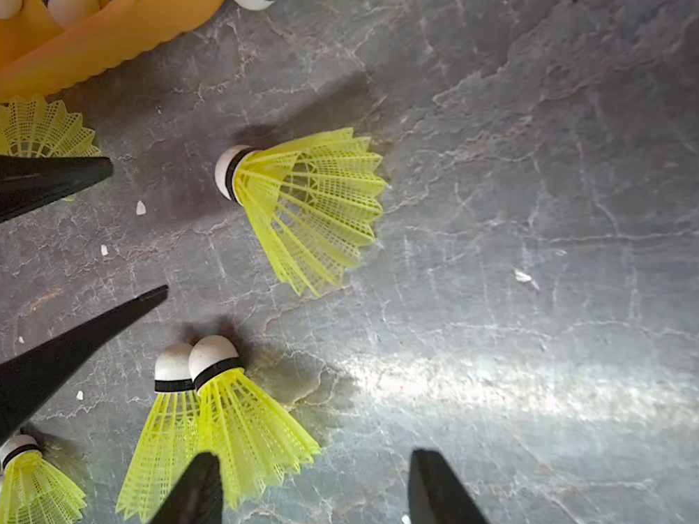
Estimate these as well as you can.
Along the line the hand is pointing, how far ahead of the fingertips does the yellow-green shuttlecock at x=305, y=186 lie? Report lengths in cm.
about 14.3 centimetres
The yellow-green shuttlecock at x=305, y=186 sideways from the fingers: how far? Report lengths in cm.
0.5 centimetres to the left
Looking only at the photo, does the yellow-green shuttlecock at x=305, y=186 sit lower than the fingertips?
no
